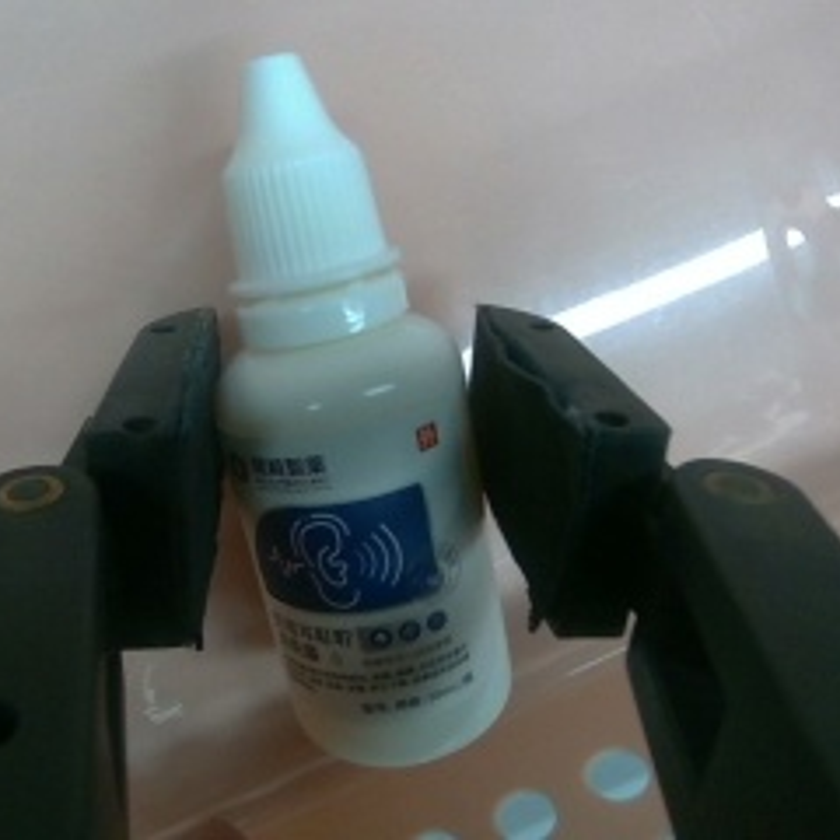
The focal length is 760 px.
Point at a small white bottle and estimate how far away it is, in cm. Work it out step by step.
Pixel: (341, 383)
Edge pixels: (285, 58), (400, 763)
Apparent span = √((400 - 285)² + (763 - 58)²) = 714 px
Physical span ≈ 8.4 cm
Distance = focal length · physical span / apparent span = 760 · 8.4 / 714 = 8.9 cm
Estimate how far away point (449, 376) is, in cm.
8.8
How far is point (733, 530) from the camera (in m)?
0.065
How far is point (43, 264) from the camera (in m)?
0.102
